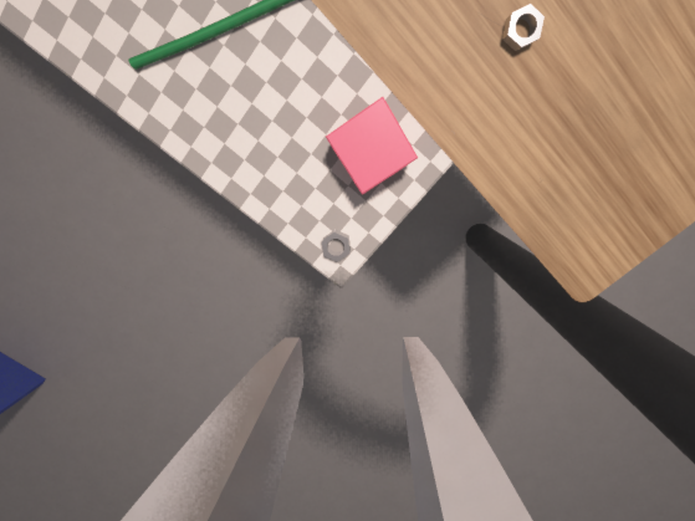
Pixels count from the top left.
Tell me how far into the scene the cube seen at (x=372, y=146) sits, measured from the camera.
~8.1 inches

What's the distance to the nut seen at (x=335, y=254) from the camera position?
~10.2 inches

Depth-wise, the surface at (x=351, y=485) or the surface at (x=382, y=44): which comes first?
the surface at (x=382, y=44)

